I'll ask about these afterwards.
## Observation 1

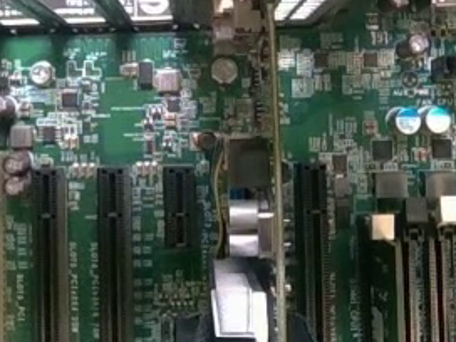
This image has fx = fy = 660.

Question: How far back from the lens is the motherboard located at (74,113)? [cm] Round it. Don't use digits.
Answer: twenty-one centimetres

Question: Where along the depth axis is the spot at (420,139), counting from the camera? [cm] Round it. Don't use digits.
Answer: twenty-one centimetres

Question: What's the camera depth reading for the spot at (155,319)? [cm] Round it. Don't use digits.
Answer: twenty-one centimetres

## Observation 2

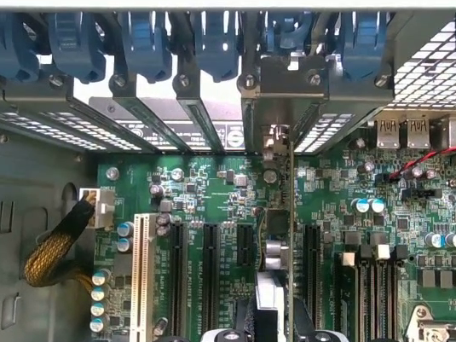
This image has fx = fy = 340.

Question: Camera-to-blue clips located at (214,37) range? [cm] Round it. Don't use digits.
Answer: nine centimetres

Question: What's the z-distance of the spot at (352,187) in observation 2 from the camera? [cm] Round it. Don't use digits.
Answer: twenty-one centimetres

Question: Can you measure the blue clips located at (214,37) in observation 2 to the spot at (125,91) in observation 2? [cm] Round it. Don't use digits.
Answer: three centimetres

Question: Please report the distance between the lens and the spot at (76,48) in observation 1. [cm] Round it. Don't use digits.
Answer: twenty-one centimetres

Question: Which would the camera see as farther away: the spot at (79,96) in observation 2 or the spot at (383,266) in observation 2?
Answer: the spot at (383,266) in observation 2

